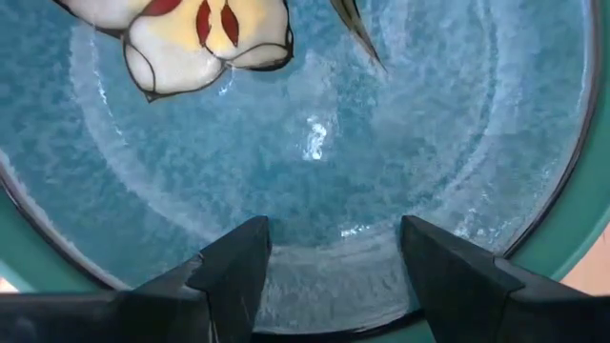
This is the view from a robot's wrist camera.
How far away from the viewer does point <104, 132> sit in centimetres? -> 10.8 centimeters
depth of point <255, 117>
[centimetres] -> 10.9 centimeters
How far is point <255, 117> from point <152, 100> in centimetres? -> 3.7 centimeters
